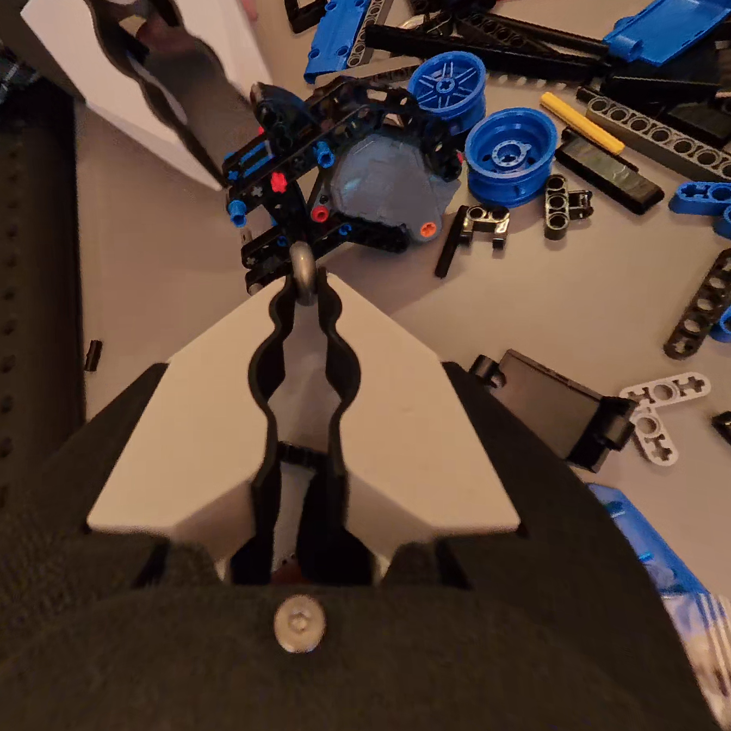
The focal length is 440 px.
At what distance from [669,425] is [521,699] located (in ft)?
0.408

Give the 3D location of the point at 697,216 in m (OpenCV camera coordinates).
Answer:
(0.108, -0.052, 0.160)

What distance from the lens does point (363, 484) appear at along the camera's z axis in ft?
0.238

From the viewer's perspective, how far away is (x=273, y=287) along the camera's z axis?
11.6 cm

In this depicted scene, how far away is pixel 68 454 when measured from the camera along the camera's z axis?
0.069 m

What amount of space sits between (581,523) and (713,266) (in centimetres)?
12.3

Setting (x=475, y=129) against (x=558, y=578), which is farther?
(x=475, y=129)

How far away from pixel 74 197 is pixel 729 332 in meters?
0.321

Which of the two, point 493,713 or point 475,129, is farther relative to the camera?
point 475,129

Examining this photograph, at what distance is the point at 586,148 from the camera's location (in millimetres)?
167

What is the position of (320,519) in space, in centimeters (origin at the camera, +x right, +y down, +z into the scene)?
(-1.9, 5.5, 16.6)

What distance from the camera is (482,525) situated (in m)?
0.070

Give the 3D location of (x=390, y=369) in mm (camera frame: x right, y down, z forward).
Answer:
(4, 0, 95)

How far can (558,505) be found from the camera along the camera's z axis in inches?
2.92

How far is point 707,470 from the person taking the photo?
14.5 centimetres

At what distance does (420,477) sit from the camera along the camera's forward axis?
7.5 cm

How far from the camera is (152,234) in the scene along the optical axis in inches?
8.71

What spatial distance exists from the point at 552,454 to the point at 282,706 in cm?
5.6

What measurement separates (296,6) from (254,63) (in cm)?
11.4
